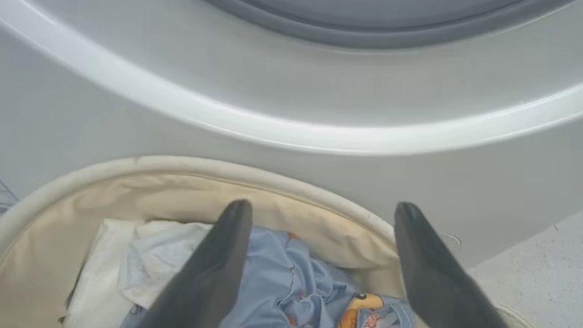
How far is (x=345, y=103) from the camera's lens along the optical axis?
0.254m

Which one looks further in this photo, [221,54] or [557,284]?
[557,284]

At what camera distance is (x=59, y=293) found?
28.4cm

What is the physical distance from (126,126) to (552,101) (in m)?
0.289

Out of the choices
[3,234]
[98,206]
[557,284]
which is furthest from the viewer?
[557,284]

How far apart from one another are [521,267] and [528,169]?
1.201 feet

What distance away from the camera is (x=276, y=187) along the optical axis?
29.1 centimetres

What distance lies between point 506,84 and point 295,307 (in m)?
0.205

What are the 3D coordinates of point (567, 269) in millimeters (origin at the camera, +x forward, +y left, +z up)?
(556, -461, -177)

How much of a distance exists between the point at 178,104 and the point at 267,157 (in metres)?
0.072

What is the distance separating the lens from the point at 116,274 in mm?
301

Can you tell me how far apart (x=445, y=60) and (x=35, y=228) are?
0.911 feet

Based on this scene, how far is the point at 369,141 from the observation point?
0.883ft

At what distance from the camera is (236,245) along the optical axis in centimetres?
9.3

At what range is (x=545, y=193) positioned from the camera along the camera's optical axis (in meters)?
0.289

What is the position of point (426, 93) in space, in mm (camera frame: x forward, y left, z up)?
(238, -90, 47)

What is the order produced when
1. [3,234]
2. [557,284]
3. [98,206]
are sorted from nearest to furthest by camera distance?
[3,234] < [98,206] < [557,284]

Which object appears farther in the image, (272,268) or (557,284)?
(557,284)

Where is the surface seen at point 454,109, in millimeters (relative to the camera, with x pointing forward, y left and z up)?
(244, -113, 38)

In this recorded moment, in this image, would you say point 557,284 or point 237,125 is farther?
point 557,284

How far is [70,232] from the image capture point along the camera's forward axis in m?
0.277

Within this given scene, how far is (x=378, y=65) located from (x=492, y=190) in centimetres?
15.8

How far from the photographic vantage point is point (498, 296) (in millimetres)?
500
